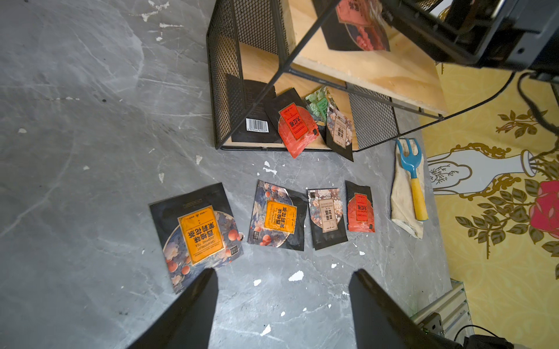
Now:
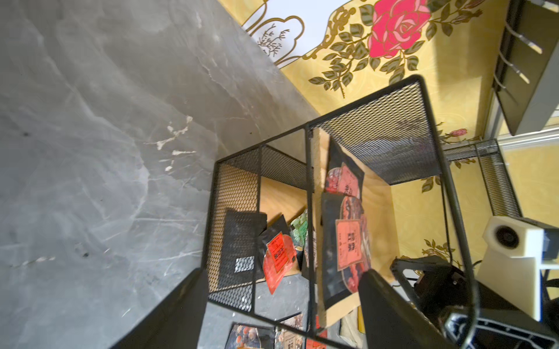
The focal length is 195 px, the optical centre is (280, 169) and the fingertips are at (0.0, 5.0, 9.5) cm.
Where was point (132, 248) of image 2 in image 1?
[142, 101]
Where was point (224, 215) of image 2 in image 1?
[224, 80]
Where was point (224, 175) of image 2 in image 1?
[216, 44]
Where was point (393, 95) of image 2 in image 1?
out of view
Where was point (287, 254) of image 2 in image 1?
[306, 125]
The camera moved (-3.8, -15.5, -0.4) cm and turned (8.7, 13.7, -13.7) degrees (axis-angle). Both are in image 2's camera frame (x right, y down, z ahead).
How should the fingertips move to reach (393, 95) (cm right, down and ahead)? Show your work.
Match in image 1: out of view, so can't triangulate
Depth by eye: about 14.8 cm
Right of the camera: about 8.5 cm
Down from the camera: about -5.2 cm
Offset = (right, down, depth) - fingertips = (8.5, -5.2, 14.8) - (0.0, 5.0, 9.5) = (8.5, -10.2, 5.3) cm
If I closed now, would that point be between the fingertips? no
